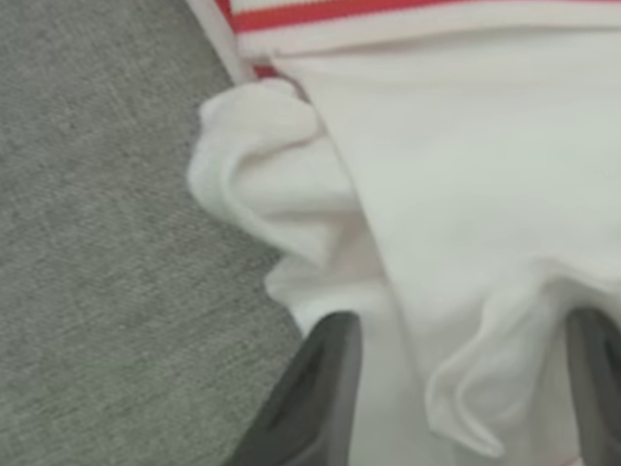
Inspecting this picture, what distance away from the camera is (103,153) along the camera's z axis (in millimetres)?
144

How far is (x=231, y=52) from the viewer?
0.454ft

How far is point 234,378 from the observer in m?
0.132

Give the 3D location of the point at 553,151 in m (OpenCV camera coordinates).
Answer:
(0.041, -0.014, 0.113)

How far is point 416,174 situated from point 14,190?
0.260 ft

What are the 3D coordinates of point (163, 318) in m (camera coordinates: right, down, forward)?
(-0.027, 0.016, 0.136)

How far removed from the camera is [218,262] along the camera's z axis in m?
0.137

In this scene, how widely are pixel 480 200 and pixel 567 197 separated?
0.58 inches

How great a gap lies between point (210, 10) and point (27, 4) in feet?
0.130

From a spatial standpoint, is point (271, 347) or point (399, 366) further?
point (271, 347)

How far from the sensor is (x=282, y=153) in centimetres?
11.9

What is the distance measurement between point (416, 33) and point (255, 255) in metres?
0.051

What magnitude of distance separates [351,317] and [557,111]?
52mm

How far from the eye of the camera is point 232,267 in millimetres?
136

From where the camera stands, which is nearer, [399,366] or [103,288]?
[399,366]

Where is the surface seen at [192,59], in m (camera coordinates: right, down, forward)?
(-0.022, -0.034, 0.146)

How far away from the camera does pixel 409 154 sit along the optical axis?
0.114m

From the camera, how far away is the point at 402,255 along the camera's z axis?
10.9 centimetres

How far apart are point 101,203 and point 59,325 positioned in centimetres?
2.4

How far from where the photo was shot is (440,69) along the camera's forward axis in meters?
0.123
